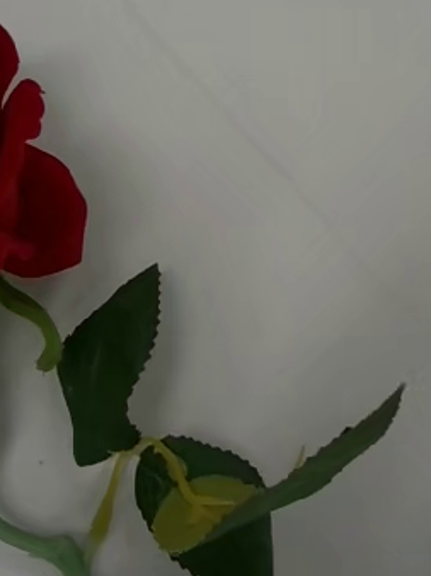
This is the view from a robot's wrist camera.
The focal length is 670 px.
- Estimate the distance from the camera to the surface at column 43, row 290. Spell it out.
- nineteen centimetres
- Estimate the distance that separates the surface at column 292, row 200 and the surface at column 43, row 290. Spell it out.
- eight centimetres
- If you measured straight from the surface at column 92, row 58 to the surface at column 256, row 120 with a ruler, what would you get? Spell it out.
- five centimetres
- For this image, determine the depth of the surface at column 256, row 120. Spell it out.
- twenty-one centimetres
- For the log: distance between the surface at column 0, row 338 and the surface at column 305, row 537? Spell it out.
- eleven centimetres
